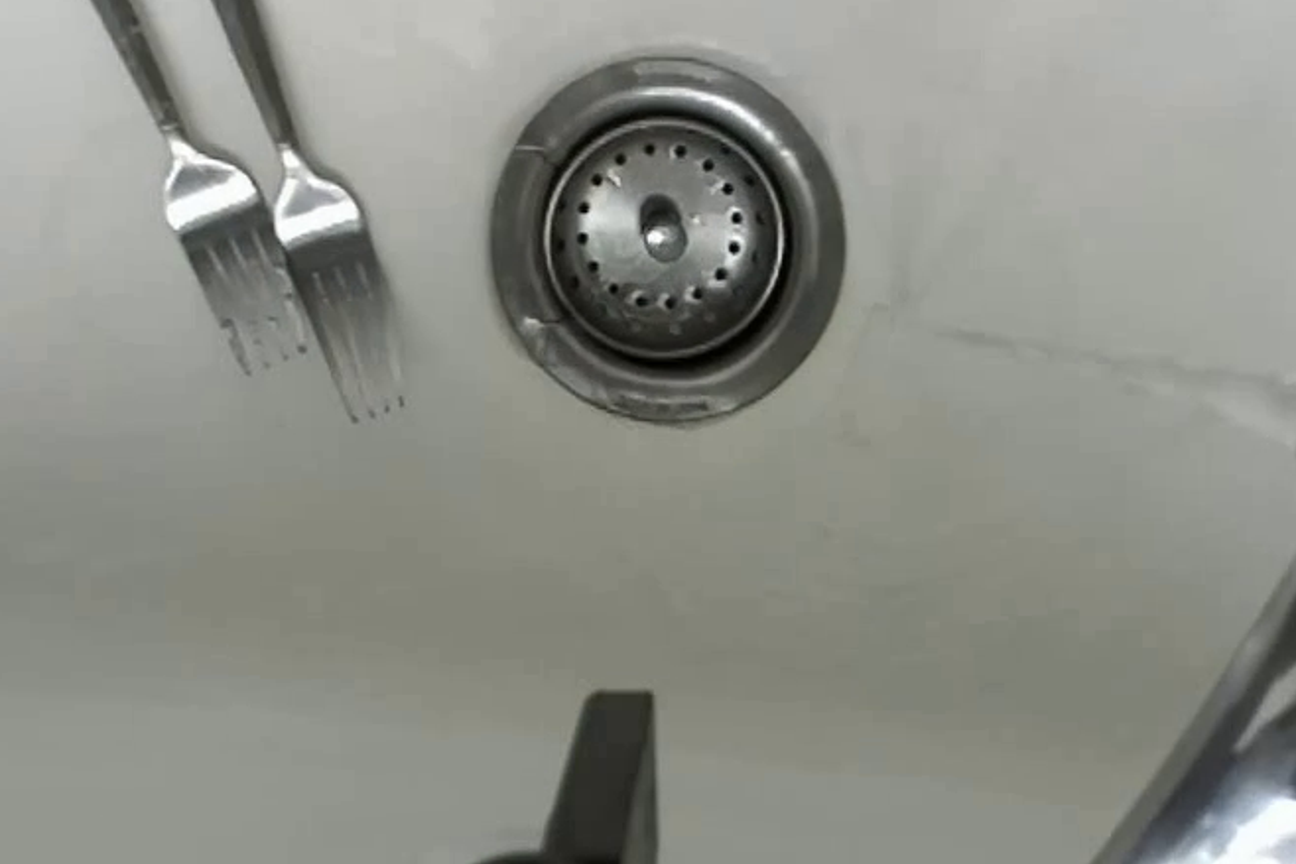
Could you tell me the width of the drain at (662,201) (cm)? Roughly is fine. Return JSON.

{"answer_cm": 11}

From where this photo was taken, how far away is the drain at (662,201) (cm)? Roughly is fine. Return JSON.

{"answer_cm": 46}

